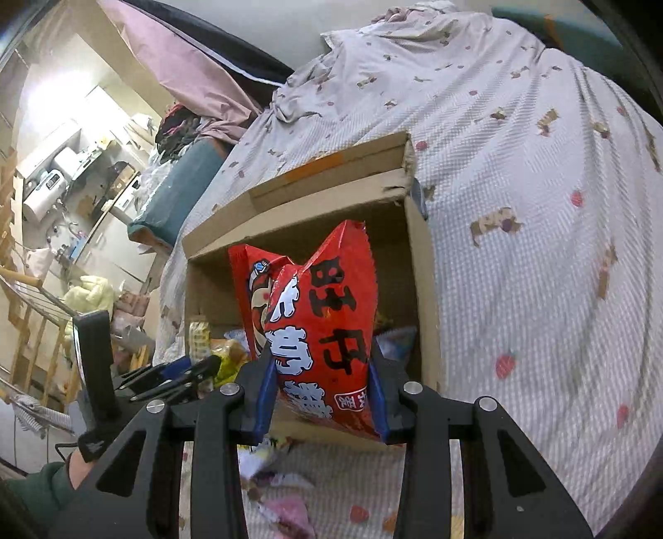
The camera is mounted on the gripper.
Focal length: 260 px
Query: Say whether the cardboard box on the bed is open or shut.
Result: Open
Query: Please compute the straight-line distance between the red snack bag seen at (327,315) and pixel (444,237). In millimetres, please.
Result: ~257 mm.
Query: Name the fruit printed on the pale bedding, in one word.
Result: Strawberry
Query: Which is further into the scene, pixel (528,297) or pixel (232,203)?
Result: Pixel (232,203).
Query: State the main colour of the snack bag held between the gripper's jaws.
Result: Red
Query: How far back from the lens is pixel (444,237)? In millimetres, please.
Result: ~291 mm.
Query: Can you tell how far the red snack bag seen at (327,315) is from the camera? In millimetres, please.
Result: ~92 mm.
